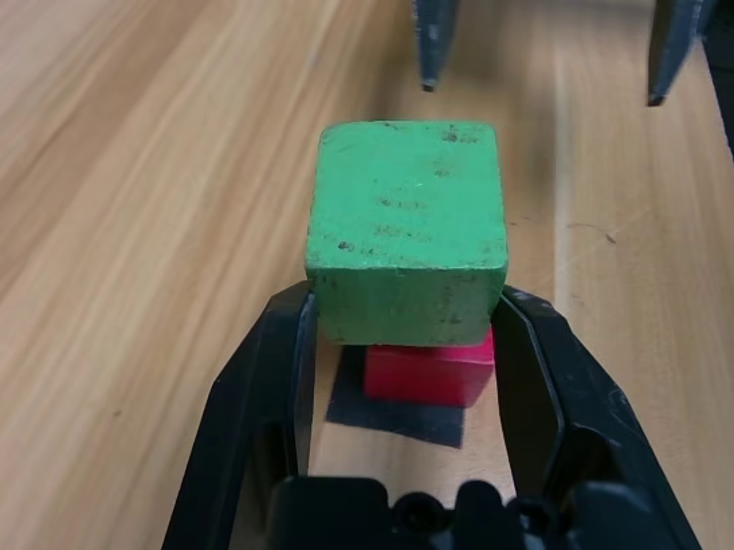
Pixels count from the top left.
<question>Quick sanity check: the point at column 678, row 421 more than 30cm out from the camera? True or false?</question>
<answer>False</answer>
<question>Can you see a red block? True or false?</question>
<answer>True</answer>
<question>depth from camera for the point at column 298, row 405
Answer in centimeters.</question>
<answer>About 8.4cm</answer>
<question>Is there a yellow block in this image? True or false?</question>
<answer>False</answer>
